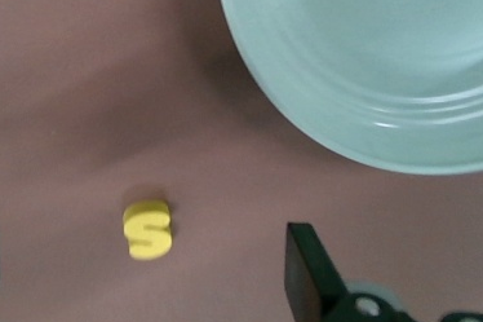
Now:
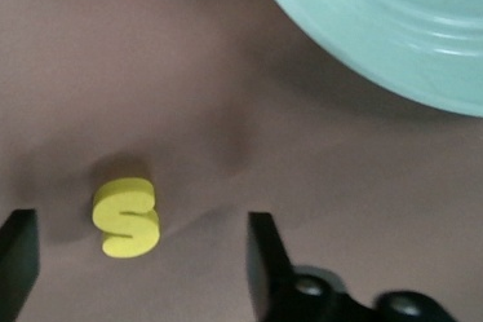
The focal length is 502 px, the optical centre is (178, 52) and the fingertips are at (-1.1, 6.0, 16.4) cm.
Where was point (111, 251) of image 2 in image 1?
[135, 254]
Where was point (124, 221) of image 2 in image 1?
[146, 233]
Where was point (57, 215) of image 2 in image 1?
[97, 227]
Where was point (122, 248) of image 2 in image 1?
[143, 252]
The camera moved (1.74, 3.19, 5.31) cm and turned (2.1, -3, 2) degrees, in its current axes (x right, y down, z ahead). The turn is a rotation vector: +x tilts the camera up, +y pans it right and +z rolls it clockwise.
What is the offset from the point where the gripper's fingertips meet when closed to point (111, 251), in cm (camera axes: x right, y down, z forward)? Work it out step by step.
Same point in image 1: (135, 254)
Lens distortion: small
With the camera's turn undone = (135, 254) rotated by (-2.1, 3, -2) degrees = (168, 276)
Disparity in x = 168 - 111 = 57 px
Pixels from centre = 168 - 178 = -10 px
Depth = (focal length · move right - pixels from centre · move ahead) / disparity = (502 · 1.74 - (-10) · 5.31) / 57 = (873.48 - (-53.1)) / 57 = 926.58 / 57 = 16.3 cm
Right of the camera = (x - centre x) · depth / focal length = (111 - 178) · 16.3 / 502 = -2.2 cm
Down from the camera = (y - centre y) · depth / focal length = (251 - 52) · 16.3 / 502 = 6.5 cm
Offset = (right, down, depth) - fingertips = (-2.2, 6.5, 16.3) - (-1.1, 6.0, 16.4) = (-1.1, 0.5, -0.1) cm
Would closing now pinch that exact spot? yes
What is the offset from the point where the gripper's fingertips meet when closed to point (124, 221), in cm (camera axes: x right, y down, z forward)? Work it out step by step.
Same point in image 1: (146, 233)
Lens distortion: small
With the camera's turn undone = (146, 233) rotated by (-2.1, 3, -2) degrees = (179, 254)
Disparity in x = 179 - 124 = 55 px
Pixels from centre = 179 - 178 = 1 px
Depth = (focal length · move right - pixels from centre · move ahead) / disparity = (502 · 1.74 - 1 · 5.31) / 55 = (873.48 - 5.31) / 55 = 868.17 / 55 = 15.8 cm
Right of the camera = (x - centre x) · depth / focal length = (124 - 178) · 15.8 / 502 = -1.7 cm
Down from the camera = (y - centre y) · depth / focal length = (221 - 52) · 15.8 / 502 = 5.3 cm
Offset = (right, down, depth) - fingertips = (-1.7, 5.3, 15.8) - (-1.1, 6.0, 16.4) = (-0.6, -0.7, -0.6) cm
Would closing now pinch that exact spot? yes
